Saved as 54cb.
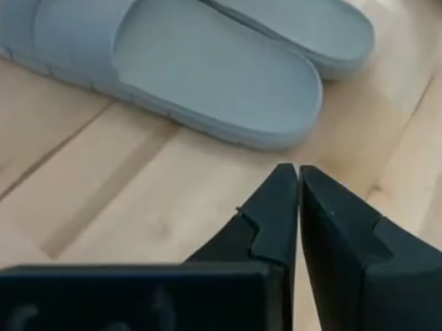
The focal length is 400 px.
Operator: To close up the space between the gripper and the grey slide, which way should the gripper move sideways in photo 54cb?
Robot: Left.
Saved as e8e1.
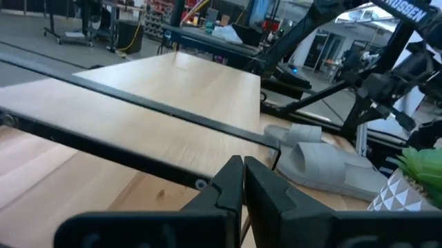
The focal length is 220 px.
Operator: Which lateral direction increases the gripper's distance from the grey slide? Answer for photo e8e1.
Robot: Left.
